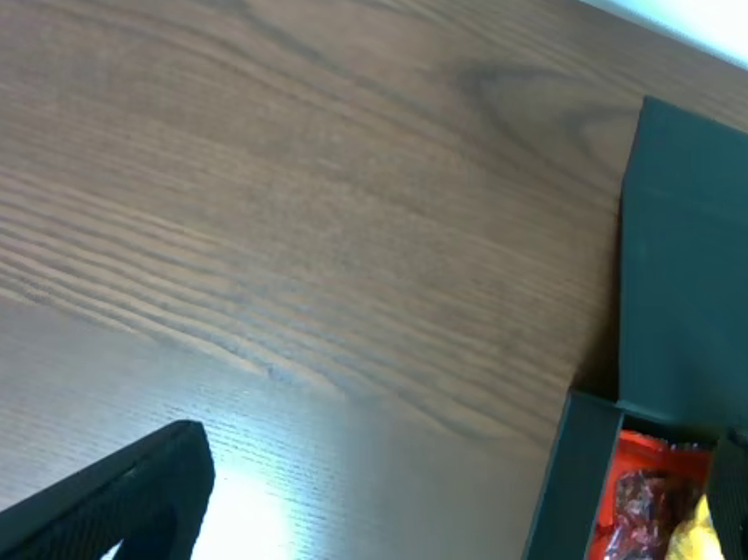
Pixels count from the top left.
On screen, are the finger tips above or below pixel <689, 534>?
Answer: above
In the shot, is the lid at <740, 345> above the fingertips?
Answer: yes
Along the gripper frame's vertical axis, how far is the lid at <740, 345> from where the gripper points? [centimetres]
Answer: 14.5 down
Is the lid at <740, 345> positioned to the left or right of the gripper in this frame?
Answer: right
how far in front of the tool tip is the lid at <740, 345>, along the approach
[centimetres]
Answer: 24.0
